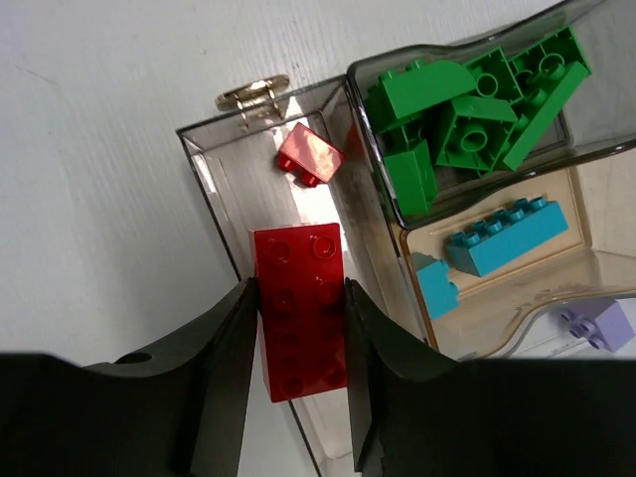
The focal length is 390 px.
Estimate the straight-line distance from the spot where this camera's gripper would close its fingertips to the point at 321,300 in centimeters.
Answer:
1.2

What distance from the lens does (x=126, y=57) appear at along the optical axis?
0.706 feet

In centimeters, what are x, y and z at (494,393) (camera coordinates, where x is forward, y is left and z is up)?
(3.2, -1.5, -1.2)

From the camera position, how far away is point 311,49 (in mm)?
230

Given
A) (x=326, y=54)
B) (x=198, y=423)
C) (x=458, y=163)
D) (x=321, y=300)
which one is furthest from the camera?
(x=326, y=54)

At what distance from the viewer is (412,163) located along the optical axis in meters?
0.188

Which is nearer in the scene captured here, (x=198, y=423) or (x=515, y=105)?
(x=198, y=423)

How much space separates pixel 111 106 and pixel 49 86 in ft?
0.109

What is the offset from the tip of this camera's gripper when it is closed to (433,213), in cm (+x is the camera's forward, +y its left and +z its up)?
(3.6, -6.1, 3.1)

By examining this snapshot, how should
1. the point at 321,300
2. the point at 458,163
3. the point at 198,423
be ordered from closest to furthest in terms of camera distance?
the point at 198,423 < the point at 321,300 < the point at 458,163

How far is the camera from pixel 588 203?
0.265m

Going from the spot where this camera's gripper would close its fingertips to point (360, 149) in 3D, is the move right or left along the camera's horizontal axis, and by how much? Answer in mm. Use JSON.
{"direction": "right", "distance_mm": 26}

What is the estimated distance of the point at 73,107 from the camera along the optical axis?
0.702 ft

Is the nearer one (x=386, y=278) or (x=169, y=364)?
(x=169, y=364)

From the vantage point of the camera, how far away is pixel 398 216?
7.08 inches

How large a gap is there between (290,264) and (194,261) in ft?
0.382

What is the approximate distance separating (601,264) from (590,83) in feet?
0.375

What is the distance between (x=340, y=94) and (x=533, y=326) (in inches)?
8.45

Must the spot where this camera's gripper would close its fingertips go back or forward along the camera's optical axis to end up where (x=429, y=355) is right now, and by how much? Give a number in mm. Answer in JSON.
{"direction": "back", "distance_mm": 71}

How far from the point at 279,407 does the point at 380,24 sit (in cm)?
25.1

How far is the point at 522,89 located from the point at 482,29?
54 mm

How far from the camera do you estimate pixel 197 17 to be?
0.218 metres

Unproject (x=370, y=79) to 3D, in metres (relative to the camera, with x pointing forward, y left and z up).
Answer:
(0.185, -0.025, 0.078)

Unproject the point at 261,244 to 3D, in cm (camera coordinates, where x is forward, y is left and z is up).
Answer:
(13.7, 2.0, 0.0)

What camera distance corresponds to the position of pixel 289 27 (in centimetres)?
22.7

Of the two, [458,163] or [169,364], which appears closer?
[169,364]

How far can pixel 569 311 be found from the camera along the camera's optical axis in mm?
262
